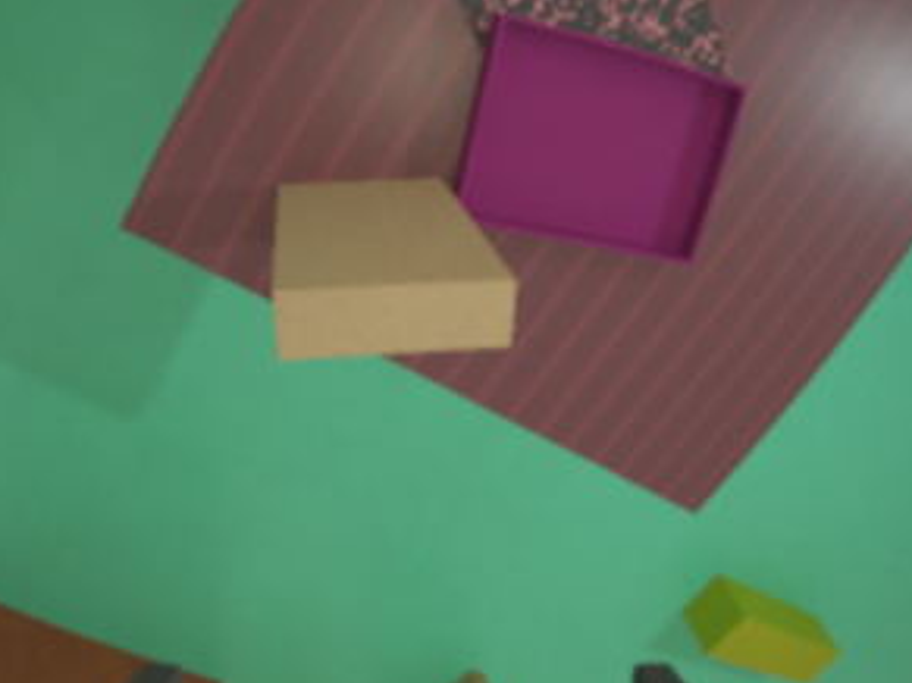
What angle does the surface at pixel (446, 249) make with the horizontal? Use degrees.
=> 90
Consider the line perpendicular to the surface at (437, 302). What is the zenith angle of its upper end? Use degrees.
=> 1
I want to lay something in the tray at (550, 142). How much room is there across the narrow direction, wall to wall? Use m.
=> 0.18
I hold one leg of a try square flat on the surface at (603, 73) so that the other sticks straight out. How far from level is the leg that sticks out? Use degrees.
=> 90
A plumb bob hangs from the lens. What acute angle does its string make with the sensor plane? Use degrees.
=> 61
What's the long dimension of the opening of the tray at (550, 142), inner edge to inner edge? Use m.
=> 0.24
